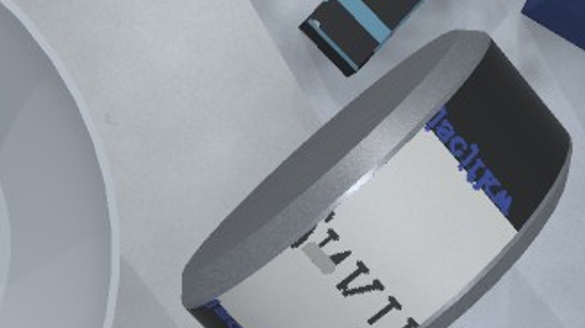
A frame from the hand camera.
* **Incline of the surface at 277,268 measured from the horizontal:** 34 degrees
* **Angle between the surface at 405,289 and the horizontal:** 13 degrees
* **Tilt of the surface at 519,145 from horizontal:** 31 degrees
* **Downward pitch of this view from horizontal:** 80 degrees
